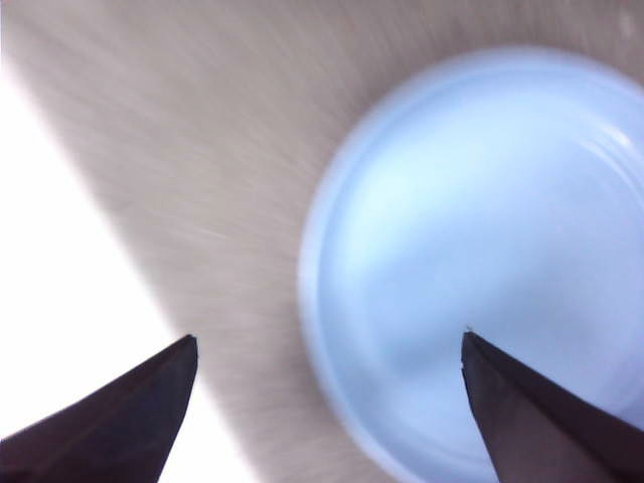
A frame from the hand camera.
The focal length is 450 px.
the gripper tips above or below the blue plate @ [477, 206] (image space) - below
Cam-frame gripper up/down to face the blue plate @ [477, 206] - up
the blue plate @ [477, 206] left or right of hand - right
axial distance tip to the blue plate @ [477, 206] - 4 inches
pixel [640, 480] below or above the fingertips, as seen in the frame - below
